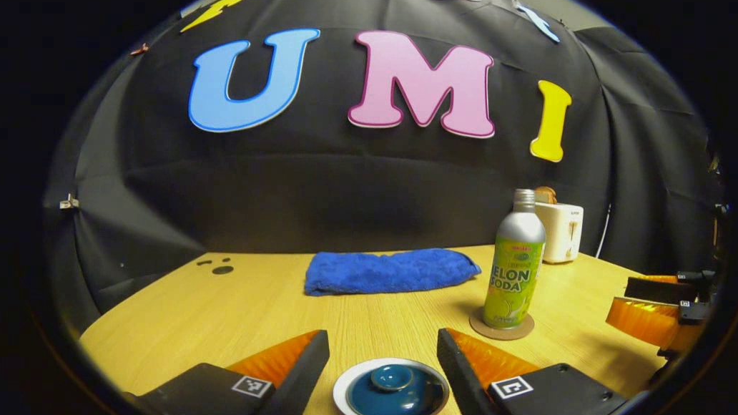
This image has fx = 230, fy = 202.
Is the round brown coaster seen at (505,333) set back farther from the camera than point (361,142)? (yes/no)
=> No.
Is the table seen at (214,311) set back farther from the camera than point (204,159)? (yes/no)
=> No.
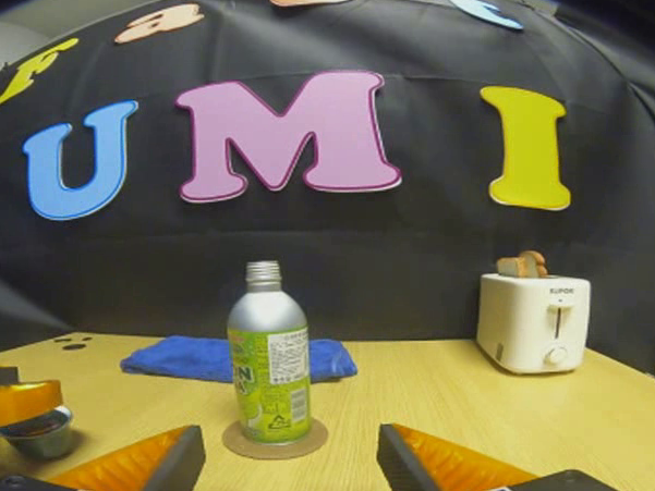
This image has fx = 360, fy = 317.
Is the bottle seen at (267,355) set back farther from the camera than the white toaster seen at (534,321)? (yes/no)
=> No.
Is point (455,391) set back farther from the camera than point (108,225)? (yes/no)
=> No.
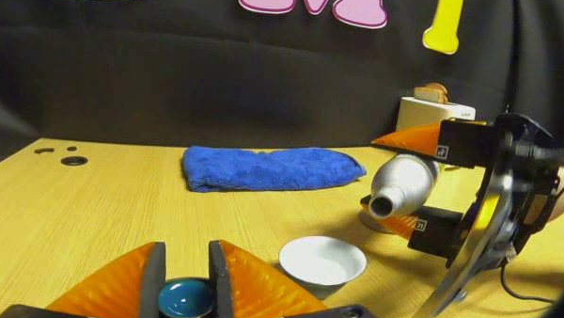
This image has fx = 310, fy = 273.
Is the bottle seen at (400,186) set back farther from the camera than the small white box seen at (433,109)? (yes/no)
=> No.
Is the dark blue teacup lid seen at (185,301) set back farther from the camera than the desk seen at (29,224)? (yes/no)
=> No.
